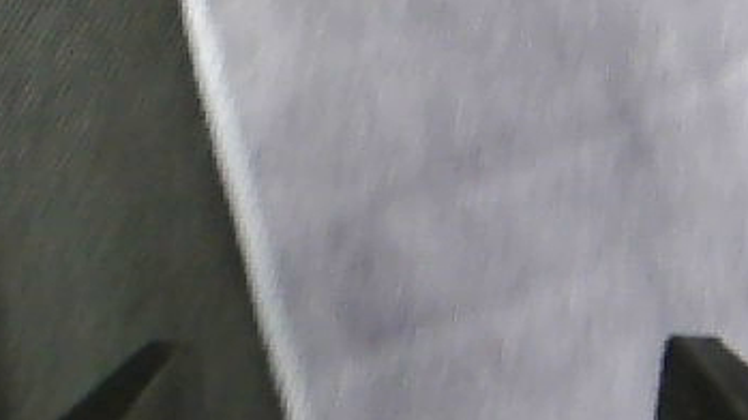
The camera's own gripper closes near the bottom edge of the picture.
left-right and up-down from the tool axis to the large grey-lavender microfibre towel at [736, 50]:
3.0 inches right / 0.0 inches up
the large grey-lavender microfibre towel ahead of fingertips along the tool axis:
5.7 inches
